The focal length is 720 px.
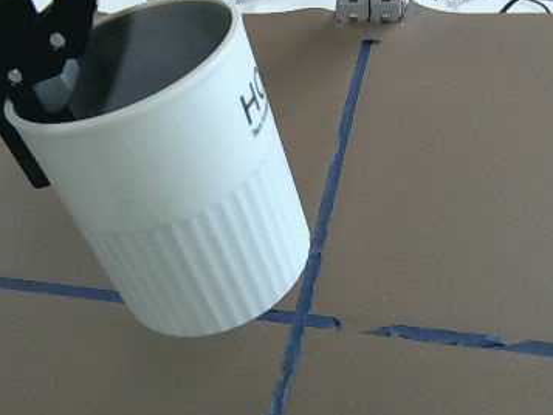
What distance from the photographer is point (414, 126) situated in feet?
1.978

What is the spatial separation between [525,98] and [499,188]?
117mm

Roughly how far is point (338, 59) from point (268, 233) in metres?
0.436

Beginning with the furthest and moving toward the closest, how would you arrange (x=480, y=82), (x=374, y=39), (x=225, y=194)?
(x=374, y=39) > (x=480, y=82) > (x=225, y=194)

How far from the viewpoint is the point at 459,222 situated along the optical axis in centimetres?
51.9

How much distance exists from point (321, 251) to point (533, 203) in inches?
6.20

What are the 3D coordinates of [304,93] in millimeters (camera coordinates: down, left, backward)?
(-105, -26, -656)

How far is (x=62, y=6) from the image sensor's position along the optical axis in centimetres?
23.0

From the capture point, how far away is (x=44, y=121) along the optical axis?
25.5cm

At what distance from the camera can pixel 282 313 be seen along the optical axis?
0.478m

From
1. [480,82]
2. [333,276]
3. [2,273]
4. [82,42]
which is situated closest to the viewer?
[82,42]

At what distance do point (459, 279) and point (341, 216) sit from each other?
0.100 m

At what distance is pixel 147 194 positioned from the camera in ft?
0.834

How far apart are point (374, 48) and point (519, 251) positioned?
11.02 inches

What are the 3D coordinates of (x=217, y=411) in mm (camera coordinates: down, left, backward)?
(121, 35, -430)

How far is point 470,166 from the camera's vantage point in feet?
1.840

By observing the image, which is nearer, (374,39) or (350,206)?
(350,206)

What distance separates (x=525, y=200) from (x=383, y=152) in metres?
0.117

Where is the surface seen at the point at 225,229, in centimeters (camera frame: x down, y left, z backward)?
(0.9, 1.9, -27.2)

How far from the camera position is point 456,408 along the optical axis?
0.416 meters

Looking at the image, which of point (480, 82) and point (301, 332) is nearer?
point (301, 332)

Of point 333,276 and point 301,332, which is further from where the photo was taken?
point 333,276

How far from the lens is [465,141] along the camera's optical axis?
0.583m
